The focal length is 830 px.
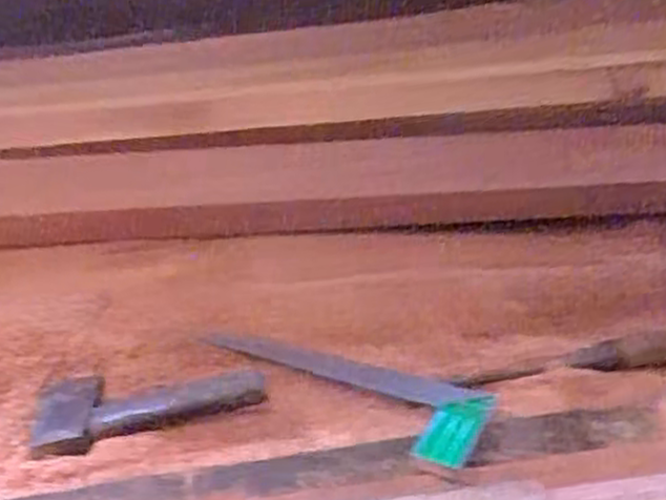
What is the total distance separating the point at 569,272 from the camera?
929 millimetres

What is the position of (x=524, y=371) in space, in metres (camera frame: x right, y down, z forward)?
(0.177, 0.113, 0.804)

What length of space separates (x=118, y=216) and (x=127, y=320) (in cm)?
13.9

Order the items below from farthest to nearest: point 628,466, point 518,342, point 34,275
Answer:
point 34,275
point 518,342
point 628,466

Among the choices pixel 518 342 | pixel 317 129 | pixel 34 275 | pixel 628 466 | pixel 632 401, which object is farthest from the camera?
pixel 317 129

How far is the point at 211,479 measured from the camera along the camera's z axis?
688 mm

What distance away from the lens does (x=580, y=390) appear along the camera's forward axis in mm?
771

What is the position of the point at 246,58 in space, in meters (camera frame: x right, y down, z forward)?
(-0.112, -0.246, 1.052)

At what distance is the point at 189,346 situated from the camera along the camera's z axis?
0.81 meters

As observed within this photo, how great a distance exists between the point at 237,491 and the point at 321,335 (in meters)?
0.21

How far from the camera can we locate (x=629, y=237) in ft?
3.17

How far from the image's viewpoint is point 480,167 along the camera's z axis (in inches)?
38.90

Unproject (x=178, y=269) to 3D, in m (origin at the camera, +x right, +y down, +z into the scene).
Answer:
(-0.176, 0.022, 0.925)

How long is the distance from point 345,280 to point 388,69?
0.30 m

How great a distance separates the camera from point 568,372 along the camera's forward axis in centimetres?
79.4

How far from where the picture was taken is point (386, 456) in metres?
0.70

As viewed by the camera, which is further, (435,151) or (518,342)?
(435,151)

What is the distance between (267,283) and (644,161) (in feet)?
1.50

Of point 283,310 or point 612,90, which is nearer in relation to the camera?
point 283,310

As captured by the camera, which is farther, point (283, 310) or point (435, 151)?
point (435, 151)

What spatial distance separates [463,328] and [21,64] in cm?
63.2

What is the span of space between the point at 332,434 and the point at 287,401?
0.06 m

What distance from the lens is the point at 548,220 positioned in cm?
98.9
